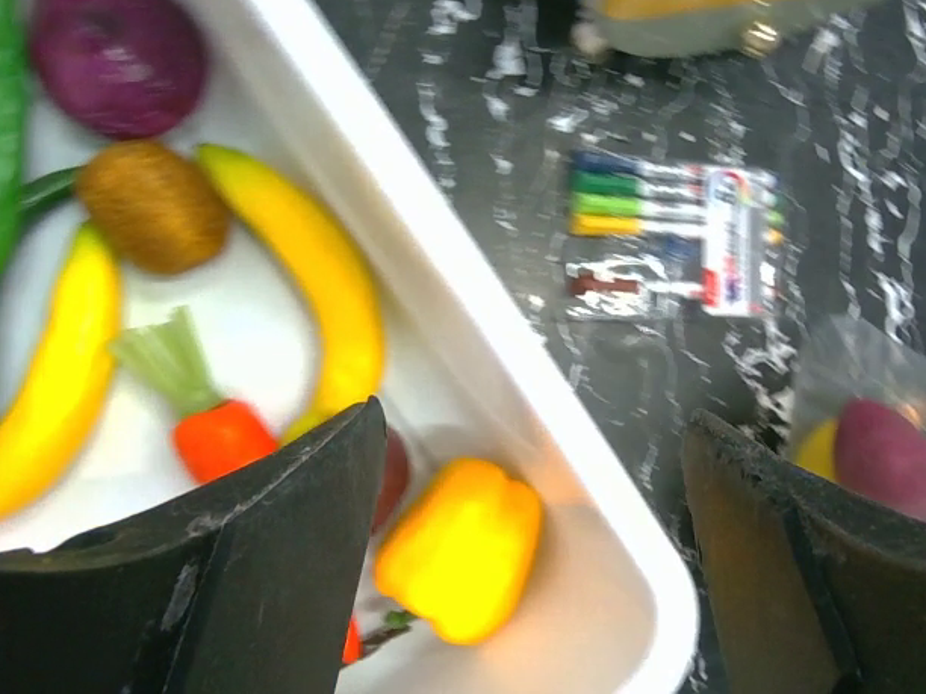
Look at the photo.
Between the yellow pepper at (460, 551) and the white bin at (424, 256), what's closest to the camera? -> The white bin
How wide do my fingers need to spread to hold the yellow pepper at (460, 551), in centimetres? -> Roughly 6.9 cm
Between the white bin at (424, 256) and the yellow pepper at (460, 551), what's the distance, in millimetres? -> Roughly 151 mm
